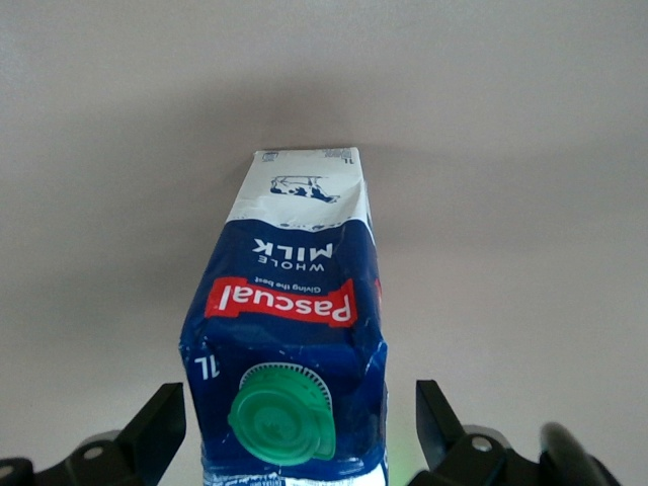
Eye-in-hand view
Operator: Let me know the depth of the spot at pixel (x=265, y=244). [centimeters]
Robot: 17.9 cm
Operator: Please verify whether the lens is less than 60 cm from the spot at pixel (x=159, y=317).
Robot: yes
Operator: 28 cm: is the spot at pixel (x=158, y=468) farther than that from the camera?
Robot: no
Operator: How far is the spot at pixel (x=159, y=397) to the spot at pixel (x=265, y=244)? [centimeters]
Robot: 7.5 cm
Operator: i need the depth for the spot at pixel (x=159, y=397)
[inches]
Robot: 5.3 in
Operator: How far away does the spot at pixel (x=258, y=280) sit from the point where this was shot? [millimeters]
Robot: 154 mm
